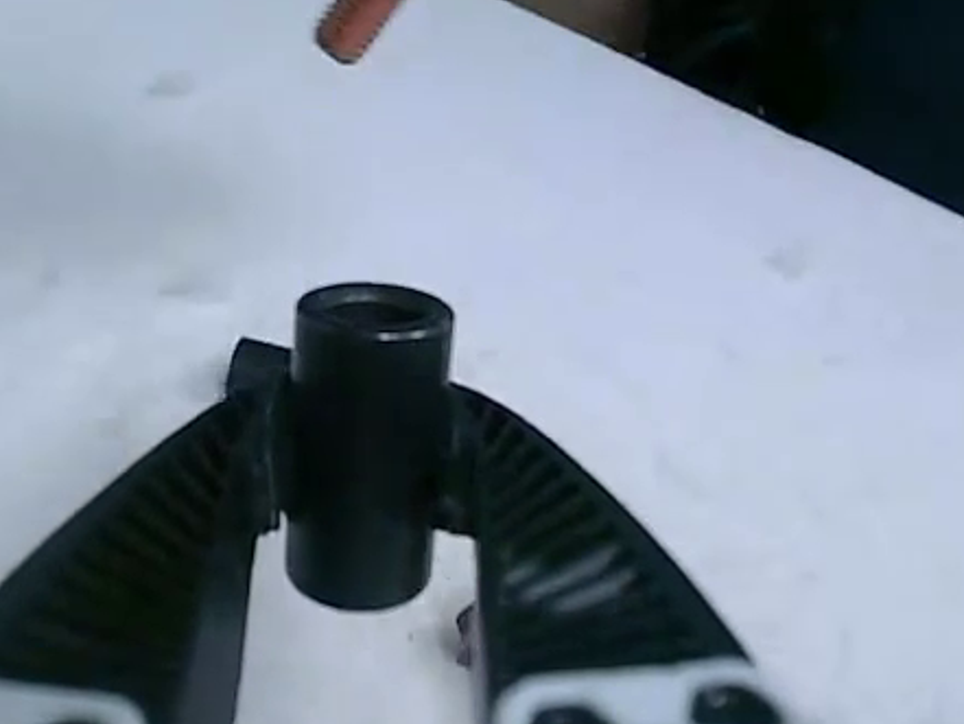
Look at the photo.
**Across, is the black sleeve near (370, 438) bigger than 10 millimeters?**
yes

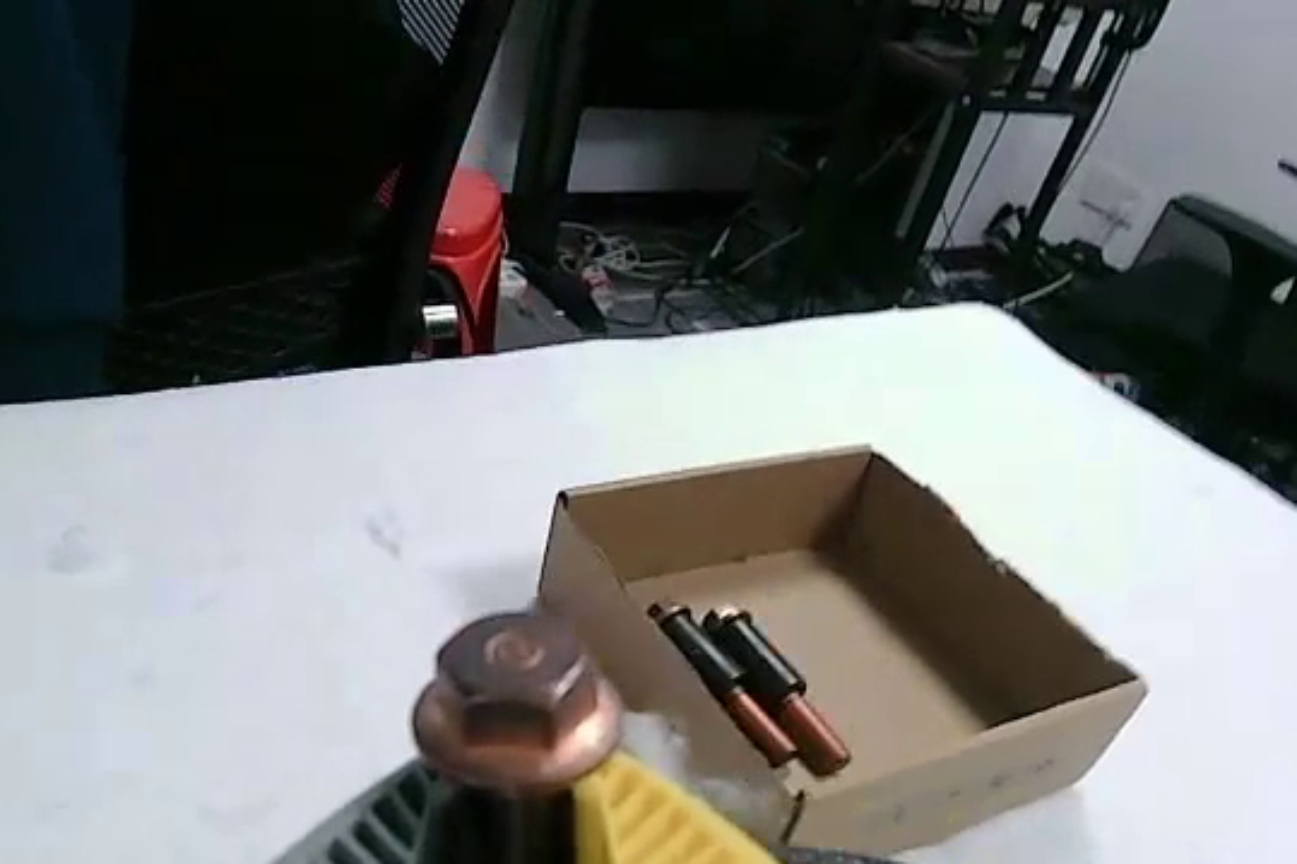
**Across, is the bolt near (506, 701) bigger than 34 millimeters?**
no

